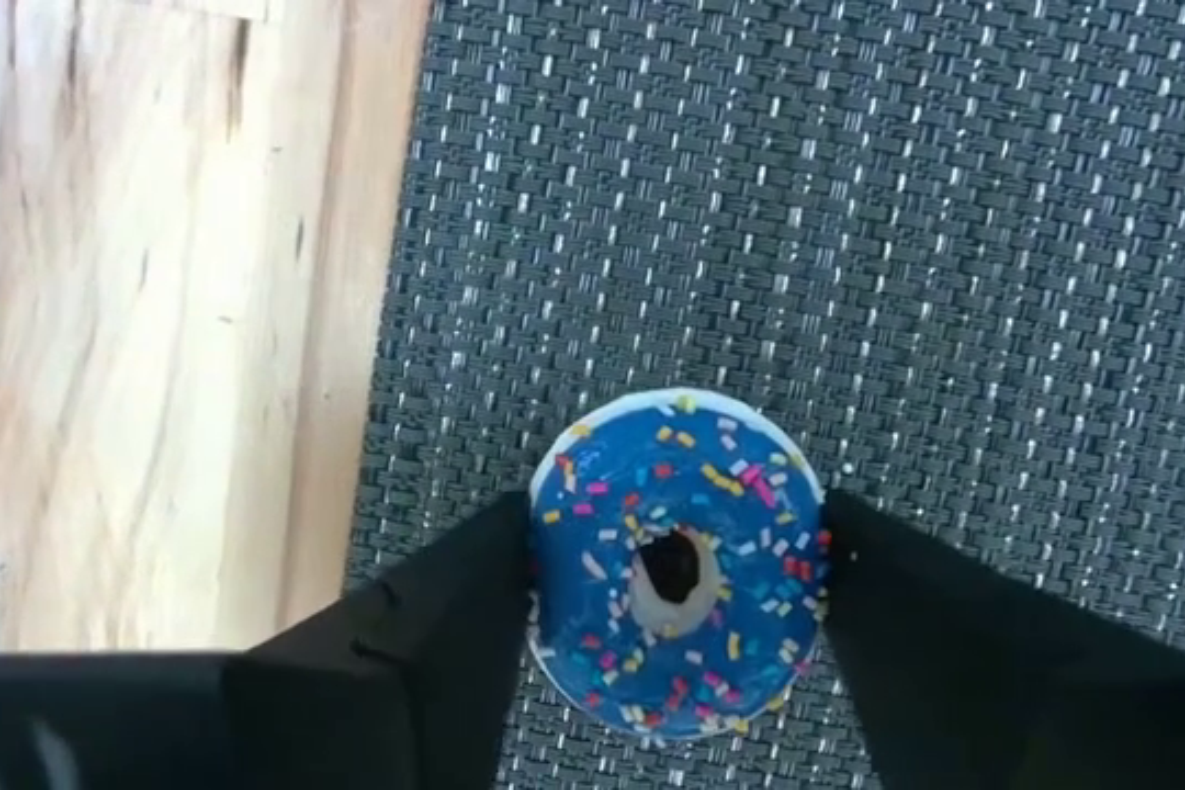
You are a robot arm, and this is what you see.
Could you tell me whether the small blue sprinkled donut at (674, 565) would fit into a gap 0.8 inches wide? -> no
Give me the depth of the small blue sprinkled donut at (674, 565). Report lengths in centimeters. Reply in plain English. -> From the viewpoint of this photo, the small blue sprinkled donut at (674, 565) is 9.5 centimeters away.
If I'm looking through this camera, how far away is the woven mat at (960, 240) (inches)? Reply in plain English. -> The woven mat at (960, 240) appears at a camera distance of 4.0 inches.
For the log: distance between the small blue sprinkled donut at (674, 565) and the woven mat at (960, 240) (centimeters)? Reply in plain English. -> The straight-line distance between the small blue sprinkled donut at (674, 565) and the woven mat at (960, 240) is 6.2 centimeters.
